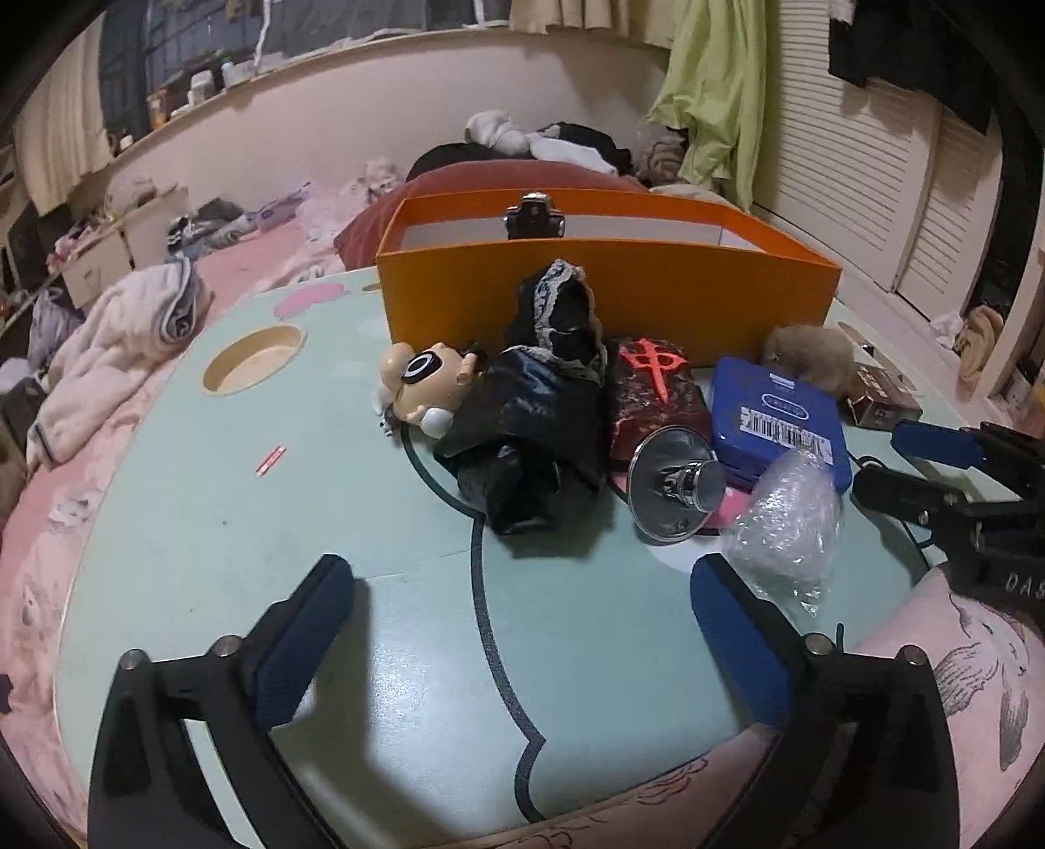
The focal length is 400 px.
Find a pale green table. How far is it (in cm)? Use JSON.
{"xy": [261, 522], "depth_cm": 12.6}
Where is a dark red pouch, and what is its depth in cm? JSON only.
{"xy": [652, 398], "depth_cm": 13.2}
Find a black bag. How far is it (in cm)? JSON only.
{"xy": [528, 431], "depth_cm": 10.9}
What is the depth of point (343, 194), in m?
0.927
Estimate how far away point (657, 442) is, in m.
0.118
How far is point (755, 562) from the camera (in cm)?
10.5
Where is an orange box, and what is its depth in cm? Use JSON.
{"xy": [607, 293], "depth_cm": 15.2}
